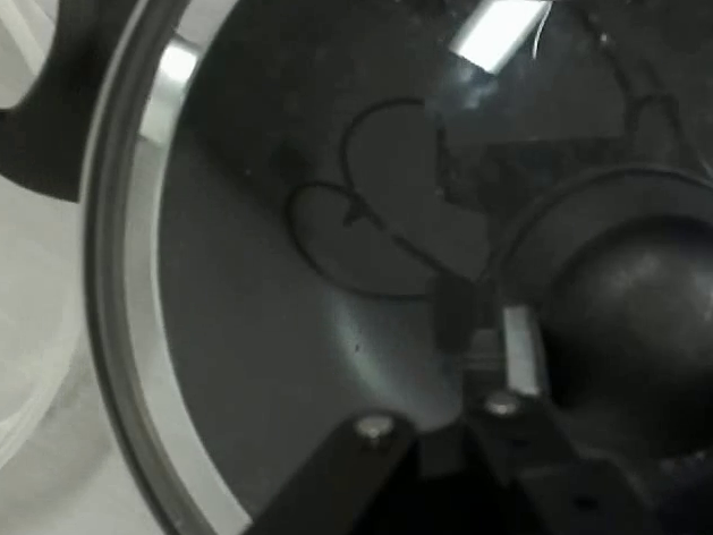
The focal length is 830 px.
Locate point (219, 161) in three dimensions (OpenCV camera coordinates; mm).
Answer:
(-32, -25, 209)

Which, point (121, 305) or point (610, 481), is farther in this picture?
point (121, 305)

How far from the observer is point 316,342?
0.211 m

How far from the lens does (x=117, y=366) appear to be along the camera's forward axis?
21.8 cm

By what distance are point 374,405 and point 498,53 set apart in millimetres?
92

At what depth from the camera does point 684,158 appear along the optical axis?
0.189m

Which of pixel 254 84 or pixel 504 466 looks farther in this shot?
pixel 254 84

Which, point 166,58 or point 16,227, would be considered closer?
point 166,58

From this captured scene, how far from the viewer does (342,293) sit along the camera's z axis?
0.208 metres

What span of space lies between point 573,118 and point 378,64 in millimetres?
48

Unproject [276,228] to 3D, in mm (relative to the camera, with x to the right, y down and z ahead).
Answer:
(-19, -10, 209)

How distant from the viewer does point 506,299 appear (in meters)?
0.170

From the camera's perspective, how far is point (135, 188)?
21.2 cm

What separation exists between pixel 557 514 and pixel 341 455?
33mm

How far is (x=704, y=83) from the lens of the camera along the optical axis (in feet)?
0.610

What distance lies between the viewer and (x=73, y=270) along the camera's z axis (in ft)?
1.232

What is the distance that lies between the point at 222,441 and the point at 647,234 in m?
0.123

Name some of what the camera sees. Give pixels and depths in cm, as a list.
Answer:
- lid (611, 132): 19.1 cm
